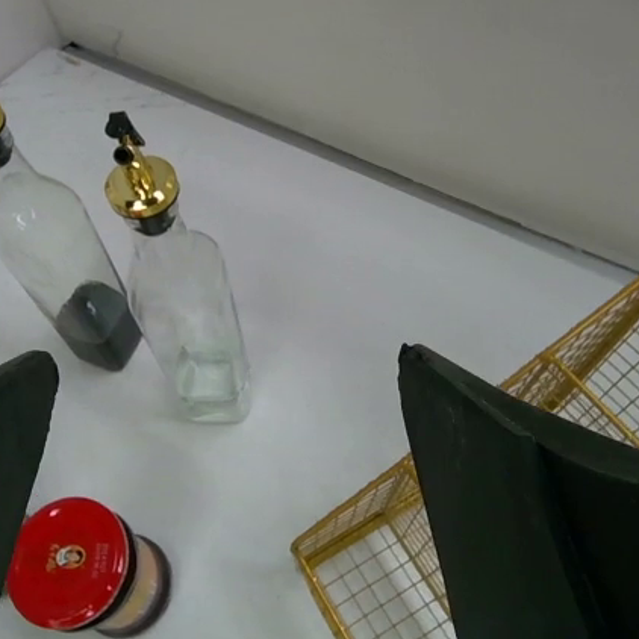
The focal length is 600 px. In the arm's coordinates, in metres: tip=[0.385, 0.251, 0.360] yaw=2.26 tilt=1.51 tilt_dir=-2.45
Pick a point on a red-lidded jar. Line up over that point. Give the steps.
Red-lidded jar: at (84, 573)
Where the gripper would land: (286, 594)
Offset right in the image: about -0.102 m
Offset up in the image: about -0.008 m, after correcting for the viewing angle (in raw pixels, the point is above the landing spot)
Image right, in the arm's axes = (cos(yaw), sin(yaw)) = (cos(2.26), sin(2.26)) = (-0.636, 0.772)
Image up, in the arm's axes = (-sin(yaw), cos(yaw)) = (-0.772, -0.636)
Move = offset right * image right + offset up * image up = -0.102 * (-0.636, 0.772) + (-0.008) * (-0.772, -0.636) = (0.071, -0.074) m
New position = tip + move = (0.385, 0.251) + (0.071, -0.074) = (0.456, 0.177) m
Distance to move = sqrt(0.071^2 + (-0.074)^2) = 0.103 m
Lined up before moving (within 0.02 m)? 0.103 >= 0.02, so no
